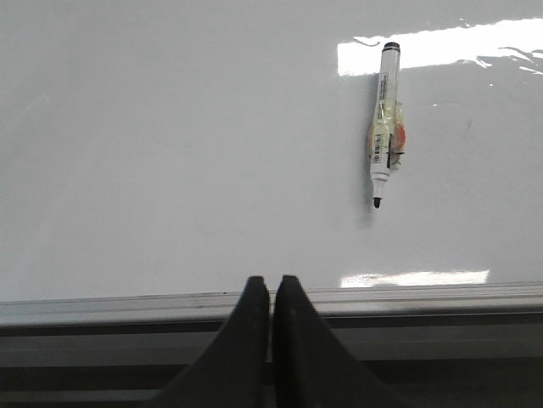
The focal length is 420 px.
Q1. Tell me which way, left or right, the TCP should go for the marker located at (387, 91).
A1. right

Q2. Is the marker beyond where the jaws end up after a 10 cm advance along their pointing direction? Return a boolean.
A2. true

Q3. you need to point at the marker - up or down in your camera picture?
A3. up

